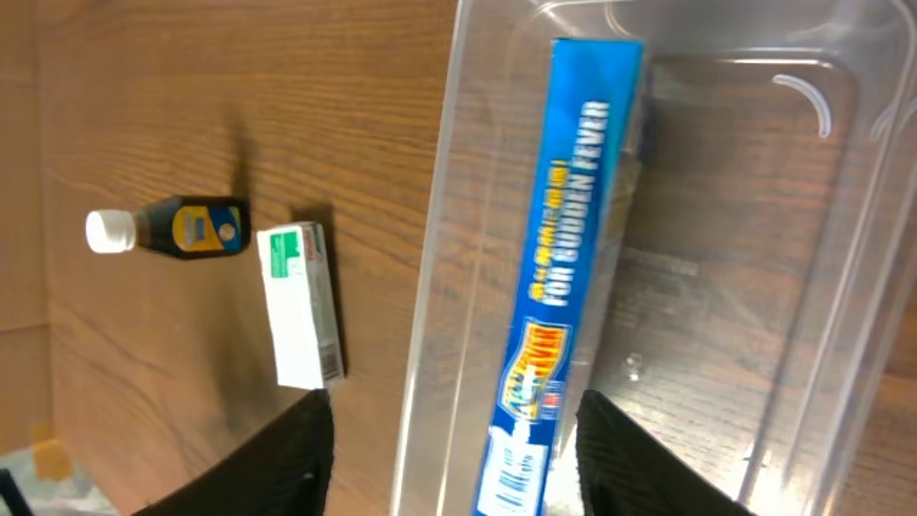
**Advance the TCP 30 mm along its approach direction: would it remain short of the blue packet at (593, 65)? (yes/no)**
yes

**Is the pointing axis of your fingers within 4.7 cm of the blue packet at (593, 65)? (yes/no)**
no

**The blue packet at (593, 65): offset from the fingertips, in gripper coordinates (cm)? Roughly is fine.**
right: 4 / up: 7 / forward: 7

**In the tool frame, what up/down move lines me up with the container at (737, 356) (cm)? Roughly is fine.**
down: 5

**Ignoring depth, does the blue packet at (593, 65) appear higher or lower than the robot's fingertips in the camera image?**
higher

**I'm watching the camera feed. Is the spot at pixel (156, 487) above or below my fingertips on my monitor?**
below

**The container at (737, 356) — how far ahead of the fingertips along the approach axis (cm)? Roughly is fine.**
10

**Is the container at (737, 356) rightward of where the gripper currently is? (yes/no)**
yes

